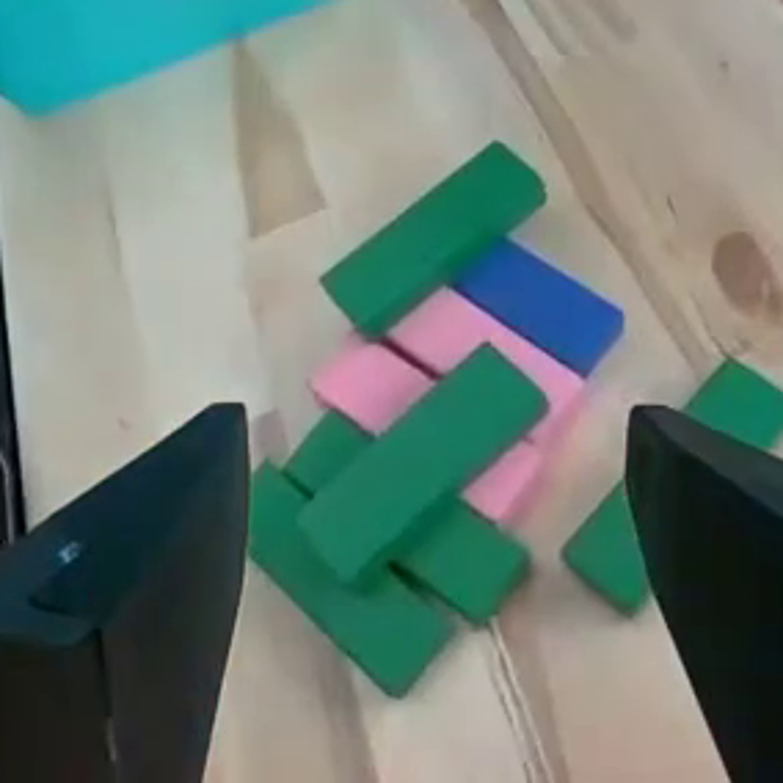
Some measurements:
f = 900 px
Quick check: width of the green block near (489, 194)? About 2.5 cm
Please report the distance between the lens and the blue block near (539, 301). About 27.4 cm
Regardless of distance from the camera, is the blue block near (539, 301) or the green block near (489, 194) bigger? The green block
